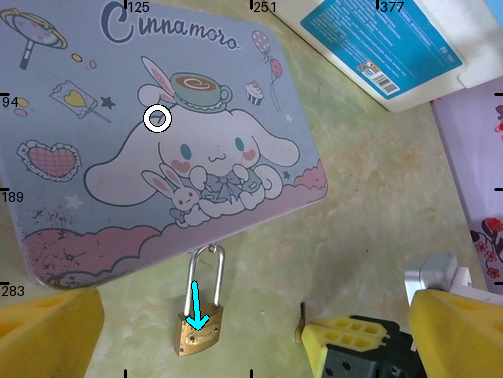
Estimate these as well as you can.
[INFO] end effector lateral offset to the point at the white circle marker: 0.047 meters to the left
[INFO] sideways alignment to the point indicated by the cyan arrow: 0.035 meters to the left
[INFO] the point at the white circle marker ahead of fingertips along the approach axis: 0.075 meters
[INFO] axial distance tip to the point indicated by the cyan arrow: 0.054 meters
